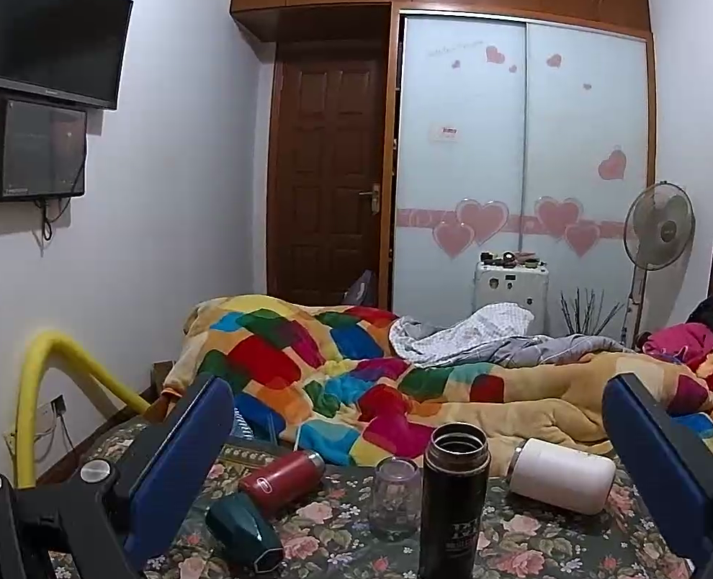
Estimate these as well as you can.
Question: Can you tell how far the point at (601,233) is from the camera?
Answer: Approximately 2.23 metres.

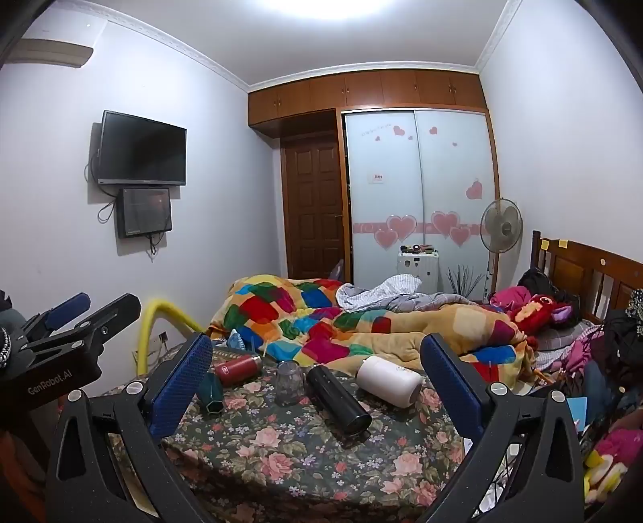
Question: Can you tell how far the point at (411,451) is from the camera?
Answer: Approximately 0.34 metres.

